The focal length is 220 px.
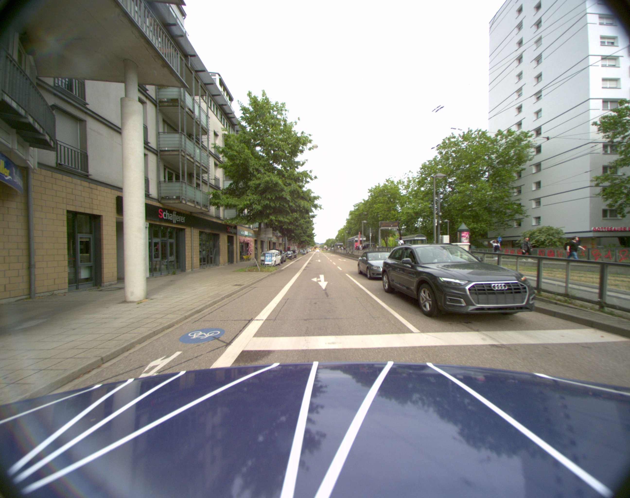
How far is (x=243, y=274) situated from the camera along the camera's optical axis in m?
14.6

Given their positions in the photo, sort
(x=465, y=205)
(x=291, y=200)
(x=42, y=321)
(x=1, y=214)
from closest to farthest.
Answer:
(x=42, y=321) → (x=1, y=214) → (x=291, y=200) → (x=465, y=205)

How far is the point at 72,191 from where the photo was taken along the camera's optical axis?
809 cm

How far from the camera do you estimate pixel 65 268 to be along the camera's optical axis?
7.85 meters

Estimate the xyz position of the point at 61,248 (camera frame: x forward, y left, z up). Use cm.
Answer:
(772, 890, 11)

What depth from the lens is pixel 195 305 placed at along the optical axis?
6640 millimetres

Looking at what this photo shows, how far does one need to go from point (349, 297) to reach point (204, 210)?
11986 millimetres

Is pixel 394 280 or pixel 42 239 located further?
pixel 42 239

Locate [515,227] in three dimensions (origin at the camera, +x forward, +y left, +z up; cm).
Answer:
(3862, -3483, 409)

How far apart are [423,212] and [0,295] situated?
44.8m

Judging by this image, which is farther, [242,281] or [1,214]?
[242,281]

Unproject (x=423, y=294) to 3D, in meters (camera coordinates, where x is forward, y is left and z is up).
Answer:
(5.08, -2.47, -0.98)

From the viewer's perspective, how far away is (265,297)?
8.08 metres

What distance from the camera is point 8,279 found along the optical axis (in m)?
6.43

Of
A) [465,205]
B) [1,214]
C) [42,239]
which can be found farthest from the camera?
[465,205]

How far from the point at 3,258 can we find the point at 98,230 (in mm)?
3008

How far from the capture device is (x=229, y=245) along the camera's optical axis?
917 inches

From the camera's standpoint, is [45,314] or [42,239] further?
[42,239]

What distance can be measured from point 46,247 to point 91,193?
2581mm

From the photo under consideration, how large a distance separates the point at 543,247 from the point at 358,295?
1300 inches

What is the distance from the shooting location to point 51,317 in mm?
5478

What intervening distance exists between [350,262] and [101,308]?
2399cm

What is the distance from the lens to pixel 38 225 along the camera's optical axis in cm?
710
